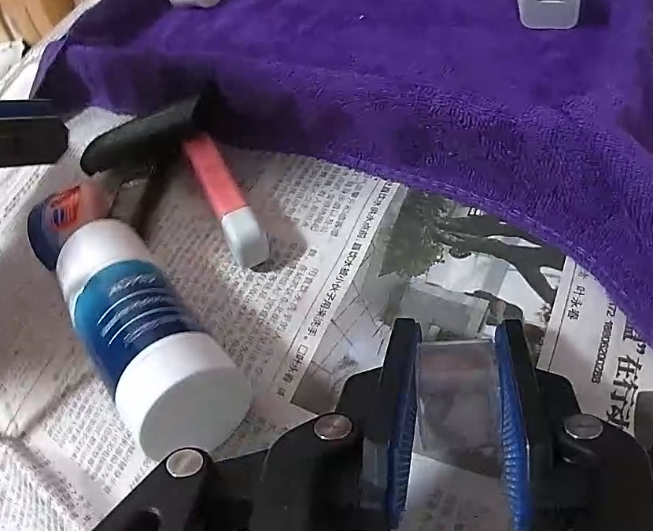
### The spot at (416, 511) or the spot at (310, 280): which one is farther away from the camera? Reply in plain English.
The more distant is the spot at (310, 280).

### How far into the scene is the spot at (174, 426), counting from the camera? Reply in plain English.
11.1 cm from the camera.

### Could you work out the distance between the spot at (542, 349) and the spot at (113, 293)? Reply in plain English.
Roughly 11.7 cm.

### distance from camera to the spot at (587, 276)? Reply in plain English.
It's roughly 12.3 cm from the lens.

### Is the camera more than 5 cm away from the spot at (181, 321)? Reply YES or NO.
YES

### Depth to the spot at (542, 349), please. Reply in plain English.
About 11.8 cm from the camera.

